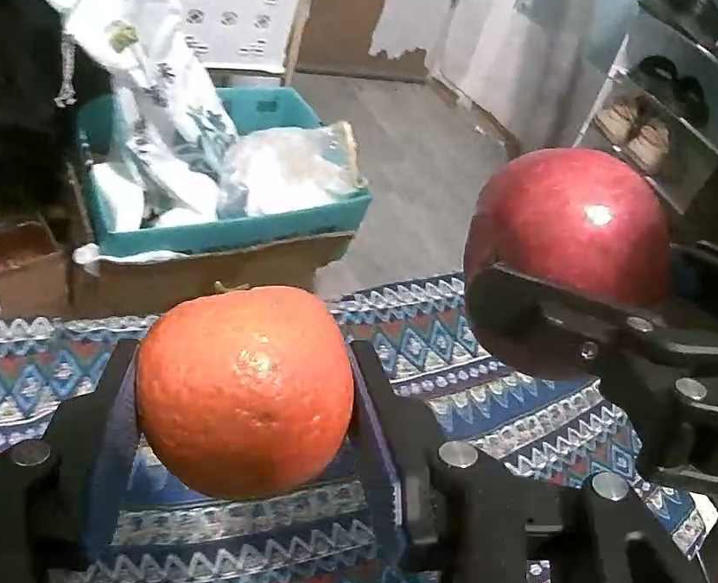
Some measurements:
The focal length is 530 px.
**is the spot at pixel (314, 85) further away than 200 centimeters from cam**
no

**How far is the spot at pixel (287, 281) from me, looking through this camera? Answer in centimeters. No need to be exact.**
72 centimeters

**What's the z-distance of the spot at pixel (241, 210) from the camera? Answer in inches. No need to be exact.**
25 inches

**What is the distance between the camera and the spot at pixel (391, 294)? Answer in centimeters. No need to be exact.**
53 centimeters

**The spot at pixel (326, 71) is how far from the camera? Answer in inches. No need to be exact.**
70 inches

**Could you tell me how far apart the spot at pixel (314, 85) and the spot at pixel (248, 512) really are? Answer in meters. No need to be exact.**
1.58 meters

